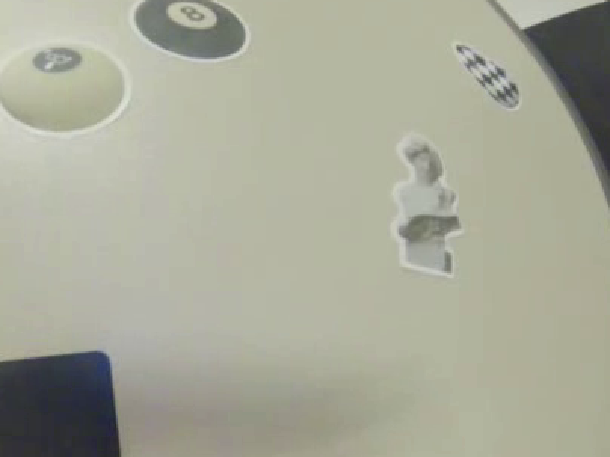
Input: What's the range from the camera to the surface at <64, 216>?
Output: 132 mm
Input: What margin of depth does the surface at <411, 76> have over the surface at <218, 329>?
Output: 76 mm
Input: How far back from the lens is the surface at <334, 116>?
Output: 187 mm
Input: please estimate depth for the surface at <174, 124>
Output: 157 mm
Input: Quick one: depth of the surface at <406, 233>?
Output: 185 mm
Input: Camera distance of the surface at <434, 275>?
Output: 186 mm
